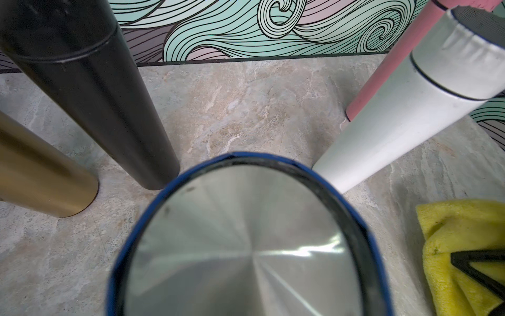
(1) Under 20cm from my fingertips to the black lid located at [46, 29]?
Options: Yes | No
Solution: Yes
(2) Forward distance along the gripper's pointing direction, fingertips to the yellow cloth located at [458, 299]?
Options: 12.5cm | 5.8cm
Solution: 5.8cm
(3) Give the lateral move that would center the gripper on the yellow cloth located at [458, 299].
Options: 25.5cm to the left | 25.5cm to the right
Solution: 25.5cm to the right
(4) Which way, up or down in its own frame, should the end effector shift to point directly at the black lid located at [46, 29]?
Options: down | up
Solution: up
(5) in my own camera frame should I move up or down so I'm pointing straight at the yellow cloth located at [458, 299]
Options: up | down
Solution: down
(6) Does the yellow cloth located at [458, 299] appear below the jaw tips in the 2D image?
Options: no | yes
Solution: yes
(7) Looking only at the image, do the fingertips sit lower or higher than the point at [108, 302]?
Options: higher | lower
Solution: higher
